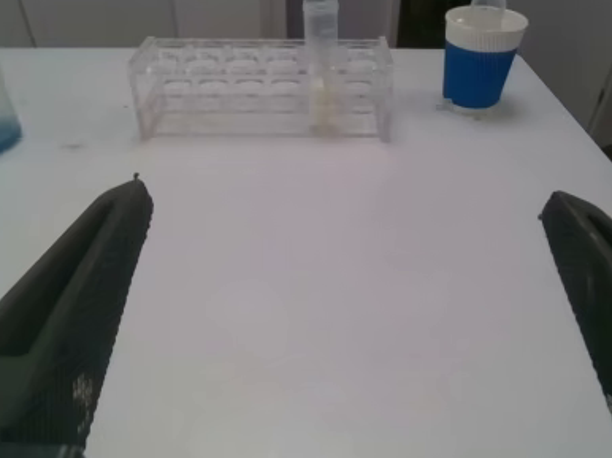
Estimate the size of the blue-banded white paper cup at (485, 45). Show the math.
True size ≈ 9.8 cm
Edge pixels: (482, 109), (487, 6)
Size in pixels = √((487 - 482)² + (109 - 6)²) = 103 px
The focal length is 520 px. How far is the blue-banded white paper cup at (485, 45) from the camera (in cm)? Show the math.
Depth = focal length · true size / size in pixels = 520 · 9.8 / 103 = 49.5 cm
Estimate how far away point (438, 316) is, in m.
0.324
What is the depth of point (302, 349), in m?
0.306
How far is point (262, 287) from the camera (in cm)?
34.4
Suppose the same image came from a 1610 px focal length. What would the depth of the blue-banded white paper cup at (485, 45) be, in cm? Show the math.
Depth = focal length · true size / size in pixels = 1610 · 9.8 / 103 = 153.2 cm
